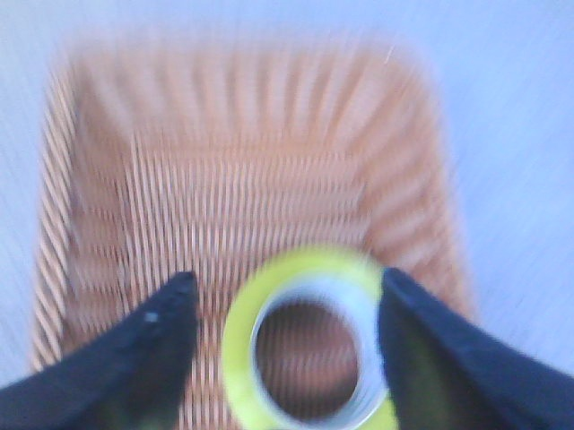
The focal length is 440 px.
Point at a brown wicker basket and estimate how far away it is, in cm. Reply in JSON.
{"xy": [206, 160], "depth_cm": 31.5}
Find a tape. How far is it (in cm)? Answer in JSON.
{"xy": [335, 278], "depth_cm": 25.8}
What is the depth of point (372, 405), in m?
0.248
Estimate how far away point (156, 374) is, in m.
0.081
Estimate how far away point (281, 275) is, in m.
0.251
